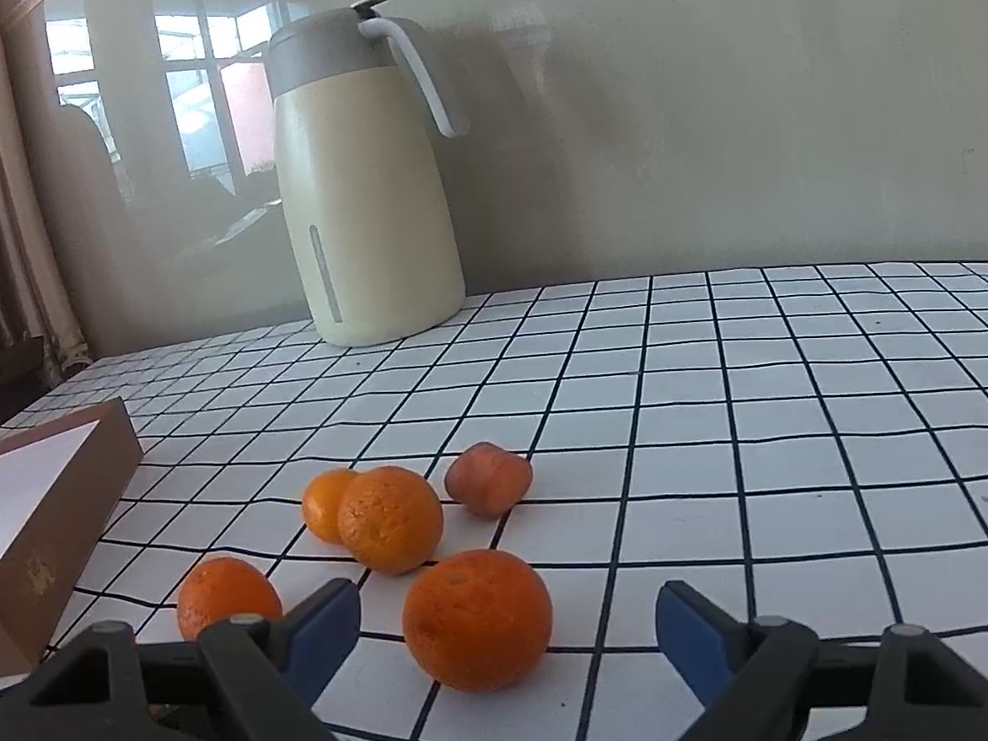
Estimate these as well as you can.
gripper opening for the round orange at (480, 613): 0.042 metres
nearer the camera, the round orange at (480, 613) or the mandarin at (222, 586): the round orange
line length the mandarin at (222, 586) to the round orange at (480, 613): 0.093 metres
